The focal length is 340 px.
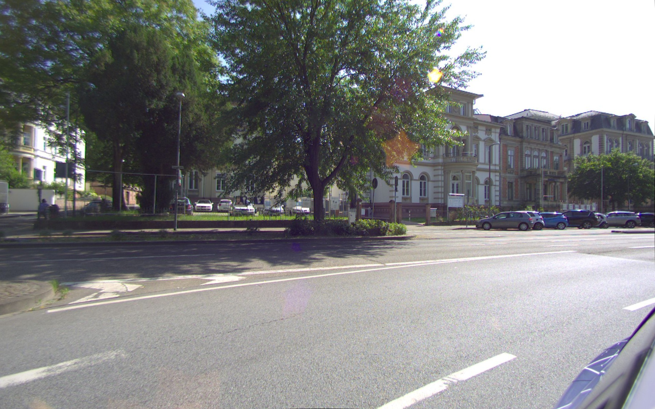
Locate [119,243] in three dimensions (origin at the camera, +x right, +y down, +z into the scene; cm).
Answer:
(-734, 150, 1223)

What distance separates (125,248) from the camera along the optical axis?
37.3 feet

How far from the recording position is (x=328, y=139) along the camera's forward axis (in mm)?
18170

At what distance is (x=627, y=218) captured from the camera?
33.8 meters

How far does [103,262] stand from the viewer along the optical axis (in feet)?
28.2

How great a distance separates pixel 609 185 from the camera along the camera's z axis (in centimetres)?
4846

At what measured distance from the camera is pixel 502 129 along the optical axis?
44.2 m

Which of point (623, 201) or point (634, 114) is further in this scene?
point (634, 114)

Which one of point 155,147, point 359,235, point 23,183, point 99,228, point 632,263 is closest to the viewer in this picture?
point 632,263

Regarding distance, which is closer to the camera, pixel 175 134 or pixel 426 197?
pixel 175 134

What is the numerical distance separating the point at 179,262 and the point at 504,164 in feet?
147

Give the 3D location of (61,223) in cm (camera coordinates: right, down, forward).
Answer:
(-1410, 117, 1824)

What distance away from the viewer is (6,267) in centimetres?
768

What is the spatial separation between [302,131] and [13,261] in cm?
1126

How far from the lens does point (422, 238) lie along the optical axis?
55.8 ft

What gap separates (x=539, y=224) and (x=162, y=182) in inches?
1145

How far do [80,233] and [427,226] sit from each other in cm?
2355

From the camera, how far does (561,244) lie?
13.1 m

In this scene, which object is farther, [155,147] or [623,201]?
[623,201]

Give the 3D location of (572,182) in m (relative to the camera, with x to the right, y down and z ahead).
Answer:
(38.91, -2.74, 52.86)

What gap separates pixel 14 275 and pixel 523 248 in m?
14.0

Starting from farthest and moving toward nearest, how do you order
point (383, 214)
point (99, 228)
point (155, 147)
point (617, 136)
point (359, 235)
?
point (617, 136) > point (383, 214) > point (155, 147) > point (99, 228) > point (359, 235)

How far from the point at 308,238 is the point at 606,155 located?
5478 centimetres
